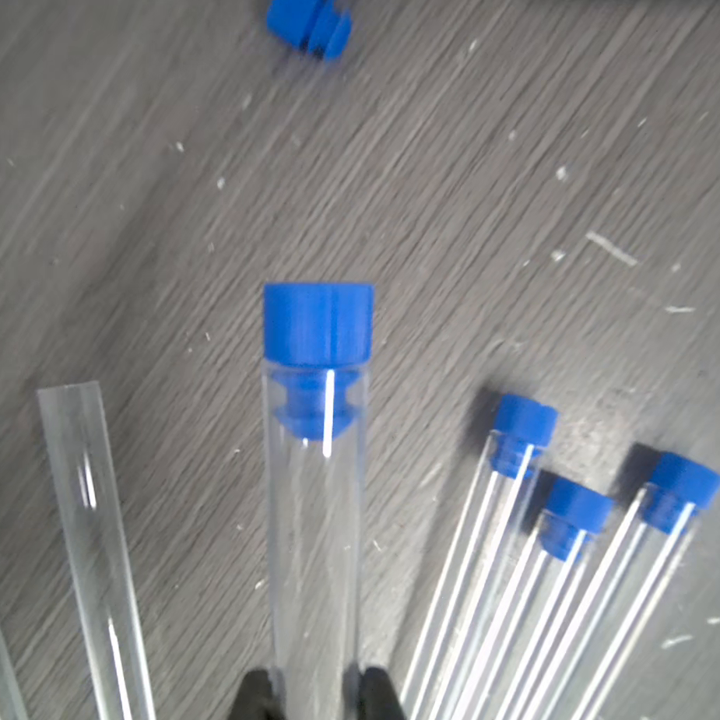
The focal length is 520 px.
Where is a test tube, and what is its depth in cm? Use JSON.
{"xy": [486, 547], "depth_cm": 15.7}
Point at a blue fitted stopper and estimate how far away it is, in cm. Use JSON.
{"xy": [683, 482], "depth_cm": 14.4}
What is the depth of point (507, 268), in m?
0.15
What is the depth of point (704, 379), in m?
0.15
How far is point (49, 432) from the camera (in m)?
0.15
